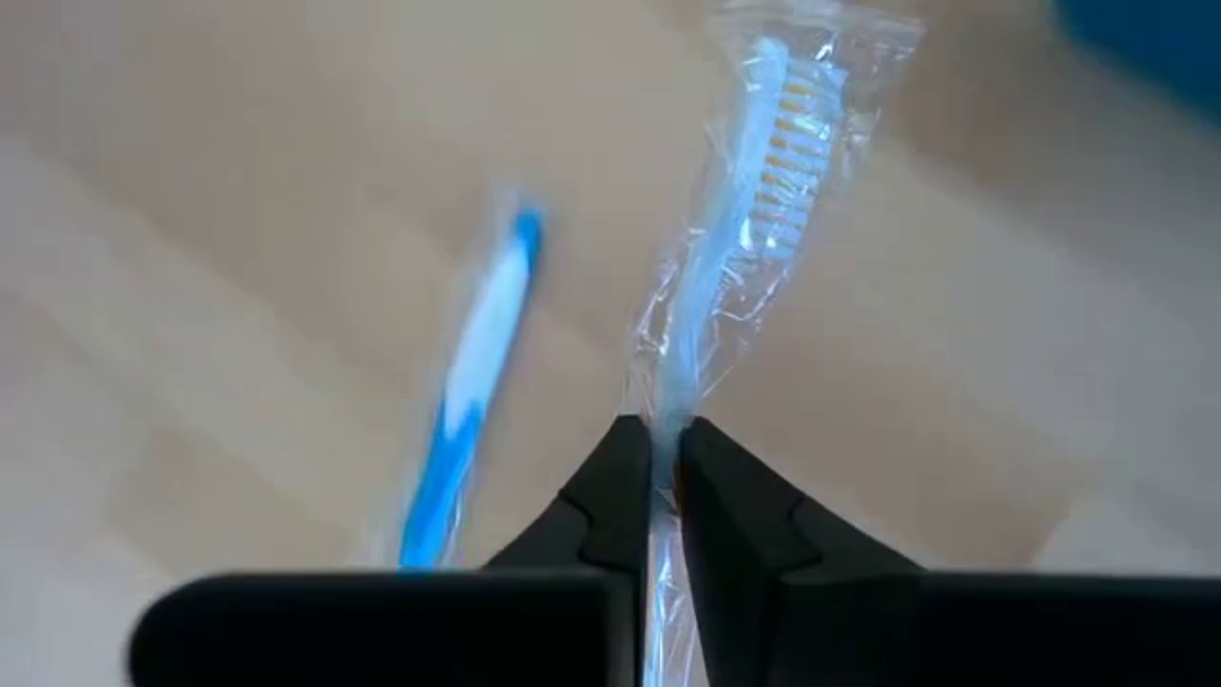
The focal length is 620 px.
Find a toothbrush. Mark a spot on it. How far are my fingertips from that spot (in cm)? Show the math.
Where the fingertips would meet: pixel (668, 446), depth ≈ 10.9 cm
Toothbrush: pixel (485, 342), depth ≈ 18.4 cm
Ahead = object depth − fingertip depth = 18.4 − 10.9 = 7.5 cm
Right of the fingertips ≈ -4.7 cm
Down from the fingertips ≈ -1.8 cm
Straight-line distance = √(ahead² + right² + down²) = √(7.5² + (-4.7)² + (-1.8)²) = 9.0 cm
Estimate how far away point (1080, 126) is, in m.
0.165
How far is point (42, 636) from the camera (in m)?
0.211
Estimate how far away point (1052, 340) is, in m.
0.166
